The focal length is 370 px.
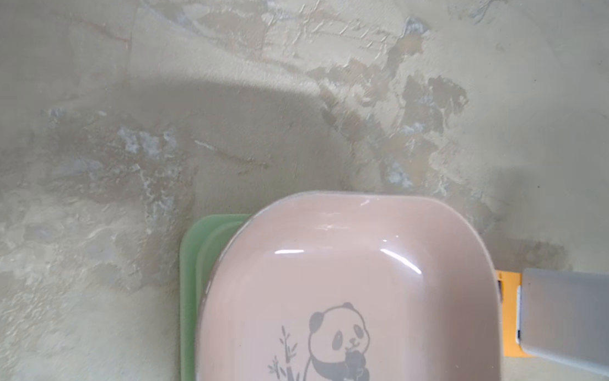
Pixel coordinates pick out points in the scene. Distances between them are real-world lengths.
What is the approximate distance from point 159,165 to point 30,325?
0.089 metres

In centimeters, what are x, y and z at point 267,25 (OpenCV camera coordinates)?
(-2.3, -9.0, 21.9)

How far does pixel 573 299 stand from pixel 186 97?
0.816 feet

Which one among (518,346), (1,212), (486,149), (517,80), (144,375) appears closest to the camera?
(1,212)

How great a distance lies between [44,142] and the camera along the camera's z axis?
6.09 inches

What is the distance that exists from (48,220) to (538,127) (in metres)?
0.353

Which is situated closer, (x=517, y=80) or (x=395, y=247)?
(x=395, y=247)

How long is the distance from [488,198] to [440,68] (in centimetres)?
9.5

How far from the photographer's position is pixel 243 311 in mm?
175

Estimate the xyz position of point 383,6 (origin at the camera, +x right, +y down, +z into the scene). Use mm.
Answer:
(50, -116, 264)

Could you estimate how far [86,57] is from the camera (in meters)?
0.167

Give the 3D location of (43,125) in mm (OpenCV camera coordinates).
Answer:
(-121, -28, 155)

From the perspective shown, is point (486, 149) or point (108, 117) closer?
point (108, 117)

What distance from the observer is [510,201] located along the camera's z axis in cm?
30.6

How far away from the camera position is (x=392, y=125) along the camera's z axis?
10.12 inches

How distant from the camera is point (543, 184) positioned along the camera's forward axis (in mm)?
326

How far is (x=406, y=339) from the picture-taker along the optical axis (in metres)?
0.221

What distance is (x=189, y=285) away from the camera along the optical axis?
18.1 cm

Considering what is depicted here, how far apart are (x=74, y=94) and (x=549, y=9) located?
14.99 inches

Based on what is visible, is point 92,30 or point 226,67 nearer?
point 92,30

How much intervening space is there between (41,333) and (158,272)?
0.183ft

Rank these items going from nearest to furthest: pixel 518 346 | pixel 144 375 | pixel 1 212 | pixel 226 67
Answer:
1. pixel 1 212
2. pixel 144 375
3. pixel 226 67
4. pixel 518 346

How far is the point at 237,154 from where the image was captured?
20.0cm
